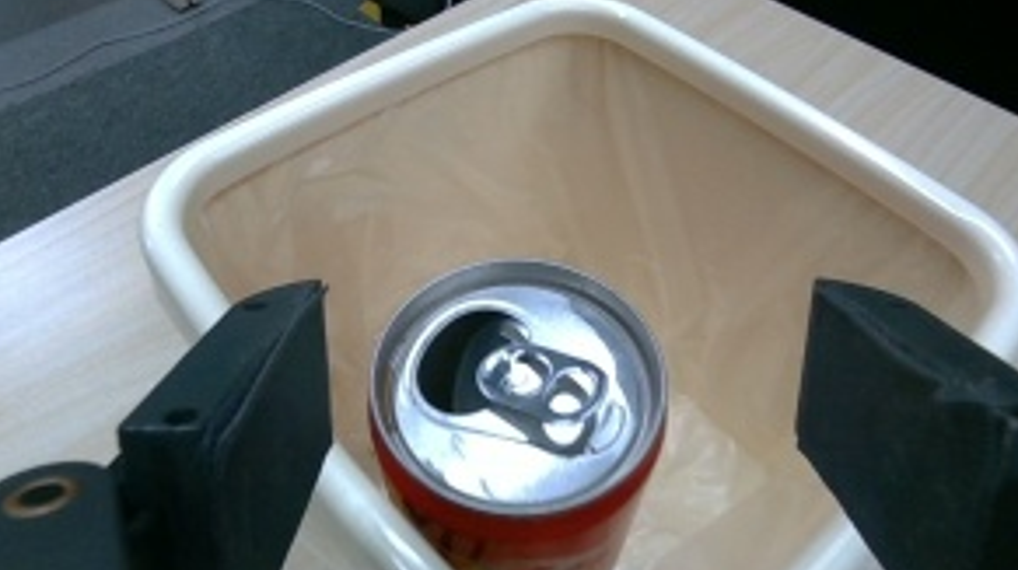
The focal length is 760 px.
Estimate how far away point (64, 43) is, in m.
1.505
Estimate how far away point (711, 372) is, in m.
0.281
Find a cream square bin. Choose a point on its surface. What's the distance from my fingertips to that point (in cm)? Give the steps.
Where the fingertips would meet: at (575, 330), depth ~ 11.4 cm
Cream square bin: at (557, 134), depth ~ 25.3 cm
Forward = object depth - fingertip depth = 25.3 - 11.4 = 13.9 cm
Right of the fingertips ~ 0.6 cm
Down from the fingertips ~ -5.6 cm
Straight-line distance = sqrt(forward**2 + right**2 + down**2) = sqrt(13.9**2 + 0.6**2 + (-5.6)**2) = 15.0 cm
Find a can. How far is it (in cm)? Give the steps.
Pixel: (519, 365)
Edges: (371, 390), (637, 497)
Apparent span = sqrt((637 - 371)**2 + (497 - 390)**2) = 287 px
Physical span ~ 5.1 cm
Depth = focal length * physical span / apparent span = 760 * 5.1 / 287 = 13.5 cm
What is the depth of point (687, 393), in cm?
29.8
